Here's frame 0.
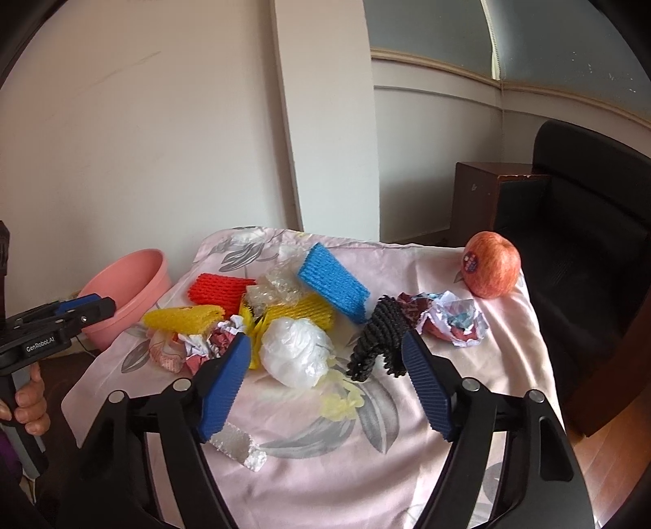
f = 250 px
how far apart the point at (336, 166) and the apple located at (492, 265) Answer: My estimate is 59.5 cm.
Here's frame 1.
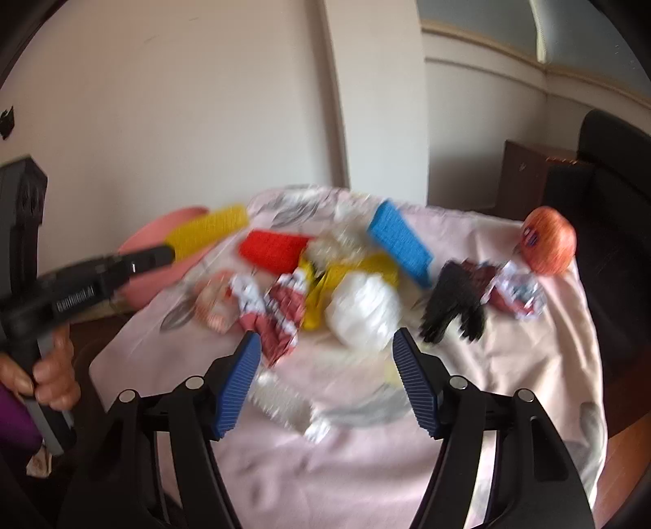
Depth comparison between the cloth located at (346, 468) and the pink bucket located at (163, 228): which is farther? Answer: The pink bucket is further.
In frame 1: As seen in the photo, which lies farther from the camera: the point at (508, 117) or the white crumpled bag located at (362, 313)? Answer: The point at (508, 117), I'd say.
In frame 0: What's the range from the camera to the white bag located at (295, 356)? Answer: It's roughly 18.5 cm from the lens.
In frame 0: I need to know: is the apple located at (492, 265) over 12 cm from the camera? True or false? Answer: true
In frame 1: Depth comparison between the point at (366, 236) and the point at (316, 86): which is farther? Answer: The point at (316, 86) sits farther back.
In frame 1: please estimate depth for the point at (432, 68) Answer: I'd say 70.6 cm.
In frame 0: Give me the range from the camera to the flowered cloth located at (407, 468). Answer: Looks like 13.3 cm.
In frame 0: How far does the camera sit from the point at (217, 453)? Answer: Approximately 14.9 cm.
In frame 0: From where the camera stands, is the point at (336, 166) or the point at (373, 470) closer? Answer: The nearer one is the point at (373, 470).
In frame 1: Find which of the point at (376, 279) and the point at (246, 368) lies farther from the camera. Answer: I'd go with the point at (376, 279).
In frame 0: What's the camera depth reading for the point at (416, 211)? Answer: It's roughly 123.0 cm from the lens.
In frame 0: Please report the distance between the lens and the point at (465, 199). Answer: 72.5 cm.
